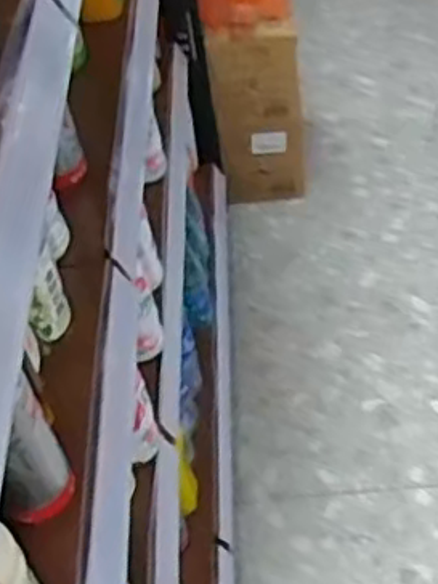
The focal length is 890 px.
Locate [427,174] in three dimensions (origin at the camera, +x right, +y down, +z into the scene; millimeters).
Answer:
(563, -318, 2392)

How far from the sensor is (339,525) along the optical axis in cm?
165.9

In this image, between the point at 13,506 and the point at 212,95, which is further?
the point at 212,95

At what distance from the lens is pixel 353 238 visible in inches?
85.97

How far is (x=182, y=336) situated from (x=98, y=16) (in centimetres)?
53.1

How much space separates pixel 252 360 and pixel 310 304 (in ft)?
0.798

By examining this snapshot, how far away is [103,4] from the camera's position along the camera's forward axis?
124.8 centimetres

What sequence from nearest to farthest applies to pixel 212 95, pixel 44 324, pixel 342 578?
pixel 44 324 → pixel 342 578 → pixel 212 95

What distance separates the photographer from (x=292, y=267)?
2.160m

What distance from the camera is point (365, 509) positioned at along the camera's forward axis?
1672 millimetres

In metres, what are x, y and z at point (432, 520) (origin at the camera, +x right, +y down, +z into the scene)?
(0.393, 0.421, 1.625)

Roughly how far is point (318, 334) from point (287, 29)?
0.686m

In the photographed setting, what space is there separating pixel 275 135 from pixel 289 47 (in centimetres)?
23.9

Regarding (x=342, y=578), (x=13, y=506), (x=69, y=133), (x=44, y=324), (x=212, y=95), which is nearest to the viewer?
(x=13, y=506)

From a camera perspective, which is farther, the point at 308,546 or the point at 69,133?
the point at 308,546

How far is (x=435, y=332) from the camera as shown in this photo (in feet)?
6.431

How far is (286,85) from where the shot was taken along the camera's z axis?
80.28 inches

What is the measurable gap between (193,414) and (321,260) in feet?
2.499

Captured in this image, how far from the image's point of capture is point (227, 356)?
1845 millimetres

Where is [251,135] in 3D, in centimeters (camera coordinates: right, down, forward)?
(7.8, -37.9, 216.5)

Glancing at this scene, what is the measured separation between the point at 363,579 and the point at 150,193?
0.773 meters

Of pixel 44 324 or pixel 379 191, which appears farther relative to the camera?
pixel 379 191

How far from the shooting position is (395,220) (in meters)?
2.244
